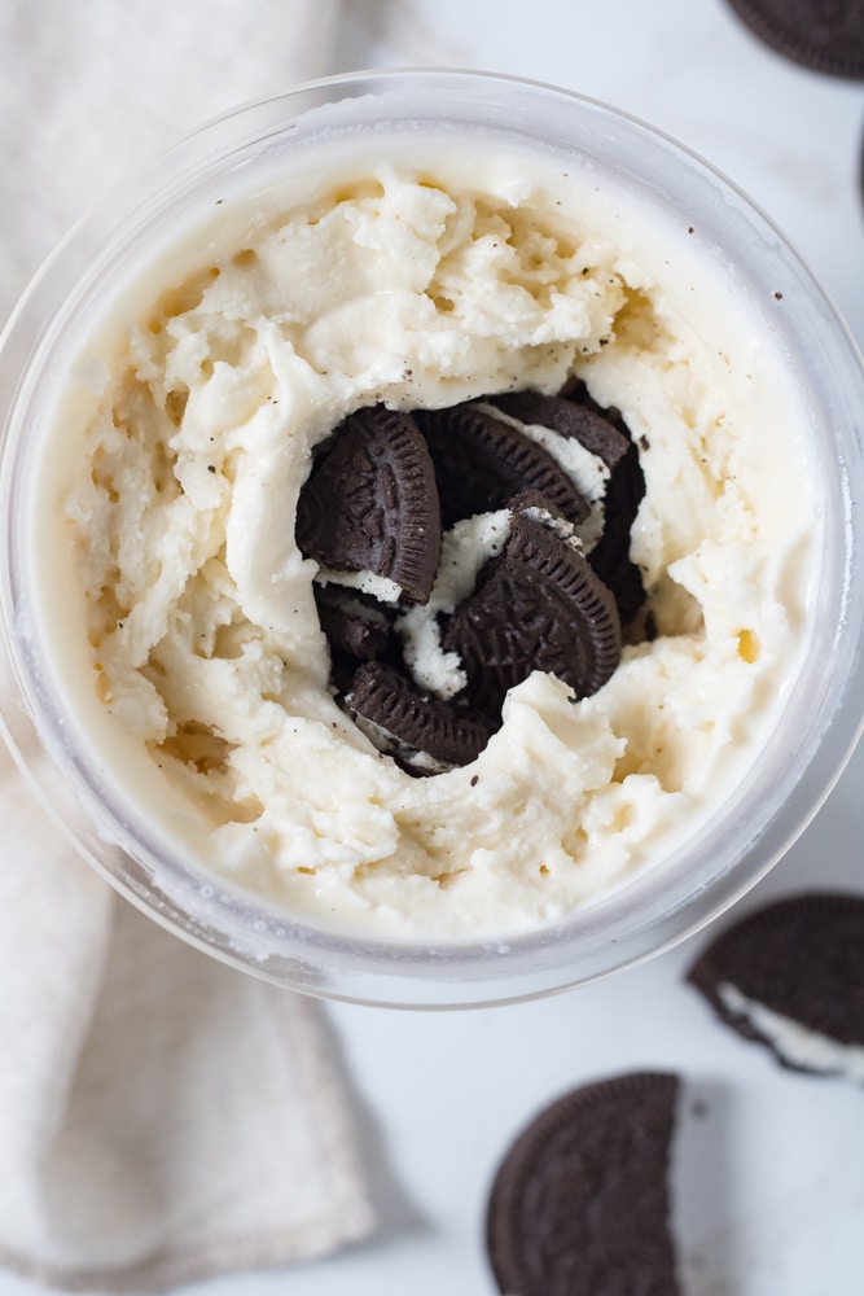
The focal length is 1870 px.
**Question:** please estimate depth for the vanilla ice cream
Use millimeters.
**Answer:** 210 mm

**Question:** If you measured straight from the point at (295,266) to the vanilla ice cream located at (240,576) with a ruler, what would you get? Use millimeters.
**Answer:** 36 mm

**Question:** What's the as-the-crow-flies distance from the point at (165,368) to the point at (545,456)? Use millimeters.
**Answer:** 46 mm

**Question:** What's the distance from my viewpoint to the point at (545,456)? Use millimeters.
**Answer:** 222 mm

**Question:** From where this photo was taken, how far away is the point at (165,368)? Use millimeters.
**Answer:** 214 mm

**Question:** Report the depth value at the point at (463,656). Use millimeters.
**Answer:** 226 mm

